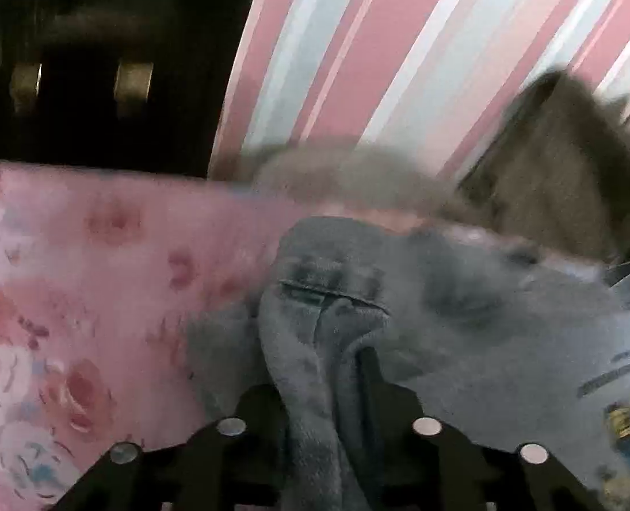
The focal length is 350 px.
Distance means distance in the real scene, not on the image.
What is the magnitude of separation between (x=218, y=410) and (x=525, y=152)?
2.716 feet

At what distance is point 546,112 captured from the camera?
610 mm

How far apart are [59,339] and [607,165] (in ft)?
2.547

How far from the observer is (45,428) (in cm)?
9.7

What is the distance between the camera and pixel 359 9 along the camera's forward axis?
0.513 meters

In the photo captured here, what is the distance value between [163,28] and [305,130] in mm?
476

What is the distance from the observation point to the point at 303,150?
66.7cm

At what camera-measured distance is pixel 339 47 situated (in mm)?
572

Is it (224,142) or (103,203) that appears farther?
(224,142)

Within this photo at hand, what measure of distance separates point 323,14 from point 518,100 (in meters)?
0.495

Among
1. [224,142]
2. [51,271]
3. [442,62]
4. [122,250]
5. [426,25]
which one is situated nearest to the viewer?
[51,271]

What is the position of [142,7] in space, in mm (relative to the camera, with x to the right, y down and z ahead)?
(-150, -217, 225)

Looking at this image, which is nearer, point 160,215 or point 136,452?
point 136,452

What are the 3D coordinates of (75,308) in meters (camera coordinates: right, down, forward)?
(-0.109, 0.022, 0.134)

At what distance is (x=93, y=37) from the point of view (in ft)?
0.800

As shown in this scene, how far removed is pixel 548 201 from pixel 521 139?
0.556ft

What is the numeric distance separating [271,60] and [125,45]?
1.174 feet

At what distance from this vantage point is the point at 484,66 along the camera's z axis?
61.3 centimetres

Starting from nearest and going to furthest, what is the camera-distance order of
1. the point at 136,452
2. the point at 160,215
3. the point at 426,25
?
the point at 136,452 → the point at 160,215 → the point at 426,25

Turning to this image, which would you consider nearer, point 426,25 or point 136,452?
point 136,452

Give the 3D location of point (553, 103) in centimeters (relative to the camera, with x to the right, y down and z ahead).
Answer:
(50.5, -33.6, 58.6)

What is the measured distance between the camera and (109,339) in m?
0.133

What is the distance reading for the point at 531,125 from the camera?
669 millimetres
